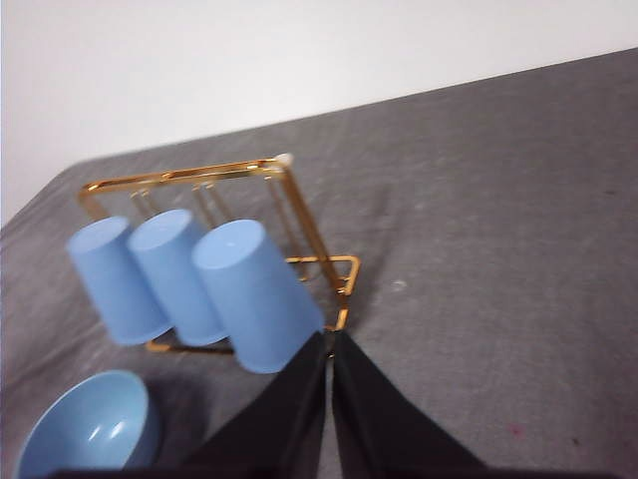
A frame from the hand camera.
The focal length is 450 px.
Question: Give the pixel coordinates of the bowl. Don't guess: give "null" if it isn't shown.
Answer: x=85, y=426

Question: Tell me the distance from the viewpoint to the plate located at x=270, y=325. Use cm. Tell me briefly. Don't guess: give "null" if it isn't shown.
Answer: null

